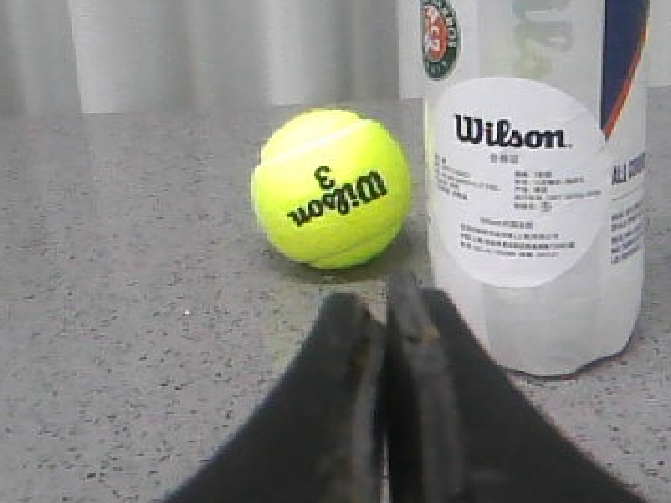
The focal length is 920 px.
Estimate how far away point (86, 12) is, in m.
0.664
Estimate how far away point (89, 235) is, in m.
0.456
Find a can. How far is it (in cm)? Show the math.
Position in the image: (532, 50)
Opposite edges: (418, 52), (643, 52)
Size in pixels = 643 - 418 = 225 px
Physical size ≈ 7.1 cm
Distance from the camera = focal length × physical size / size in pixels = 920 × 7.1 / 225 = 29.0 cm
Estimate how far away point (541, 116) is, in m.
0.282
